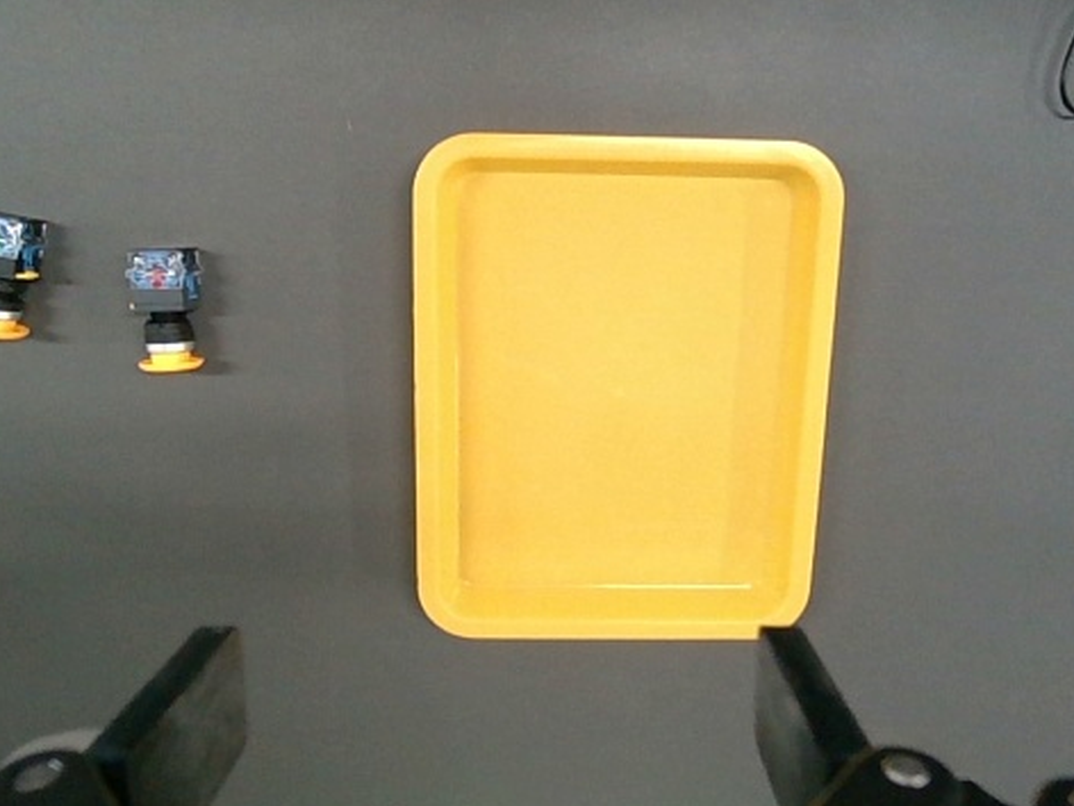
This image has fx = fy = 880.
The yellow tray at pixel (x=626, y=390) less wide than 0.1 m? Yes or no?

no

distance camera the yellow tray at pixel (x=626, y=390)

0.593 m

